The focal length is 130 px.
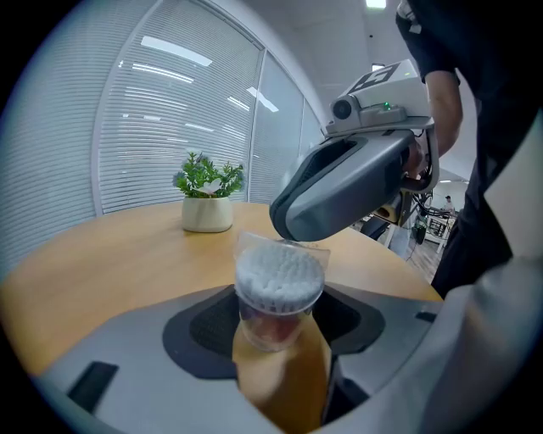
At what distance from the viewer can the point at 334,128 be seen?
106 millimetres

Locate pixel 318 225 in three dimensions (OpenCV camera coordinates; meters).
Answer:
(0.022, 0.004, 0.059)

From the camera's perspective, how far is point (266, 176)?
4.545 ft

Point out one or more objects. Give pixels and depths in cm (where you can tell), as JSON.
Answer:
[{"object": "clear lid", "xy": [285, 246]}, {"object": "cotton swab container", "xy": [278, 279], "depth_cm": 7.6}]

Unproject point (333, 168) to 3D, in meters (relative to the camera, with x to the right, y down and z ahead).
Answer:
(0.033, -0.027, 0.064)

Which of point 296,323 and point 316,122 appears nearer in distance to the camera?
point 296,323

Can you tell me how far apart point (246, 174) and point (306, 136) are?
1580 mm

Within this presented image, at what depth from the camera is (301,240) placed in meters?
0.065

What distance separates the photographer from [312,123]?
209.0cm

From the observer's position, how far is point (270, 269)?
82 mm

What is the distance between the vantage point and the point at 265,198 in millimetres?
1465

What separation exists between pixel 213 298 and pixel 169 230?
0.282m

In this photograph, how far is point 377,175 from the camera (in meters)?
0.052

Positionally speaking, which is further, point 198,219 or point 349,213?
point 198,219

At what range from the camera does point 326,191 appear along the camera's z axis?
54 millimetres

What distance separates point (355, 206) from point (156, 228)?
0.396 m

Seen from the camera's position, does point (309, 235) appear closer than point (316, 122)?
Yes

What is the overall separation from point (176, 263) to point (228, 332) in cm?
14.3
